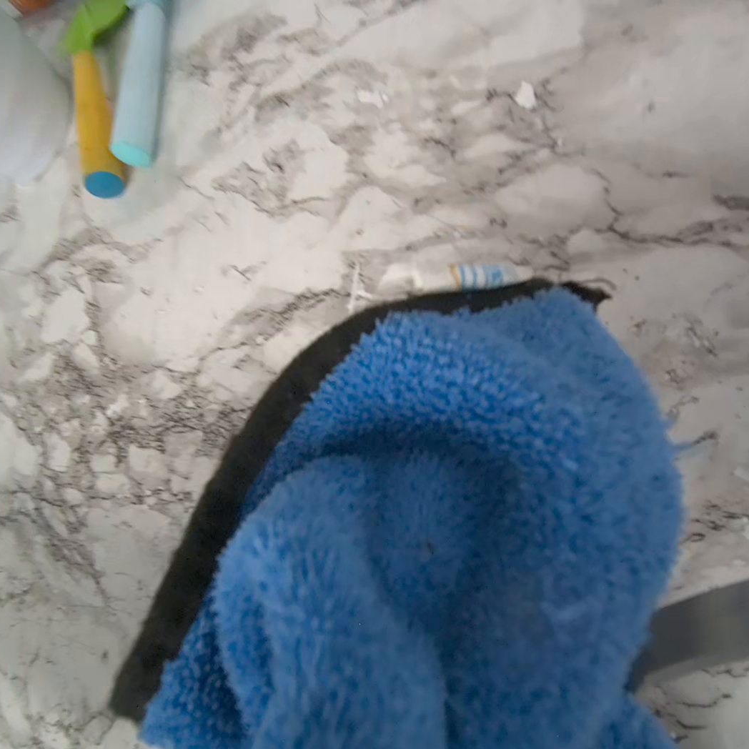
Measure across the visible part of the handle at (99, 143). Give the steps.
Real size ≈ 10.5 cm
Opposite edges: (86, 51), (107, 197)
Size in the image = √((107 - 86)² + (197 - 51)²) = 148 px
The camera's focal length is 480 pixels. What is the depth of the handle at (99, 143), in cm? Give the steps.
Depth = focal length × real size / size in the image = 480 × 10.5 / 148 = 34.1 cm
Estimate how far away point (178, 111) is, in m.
0.33
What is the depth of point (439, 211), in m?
0.23
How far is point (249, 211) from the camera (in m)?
0.29
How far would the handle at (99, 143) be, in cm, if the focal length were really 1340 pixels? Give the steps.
Depth = focal length × real size / size in the image = 1340 × 10.5 / 148 = 95.1 cm
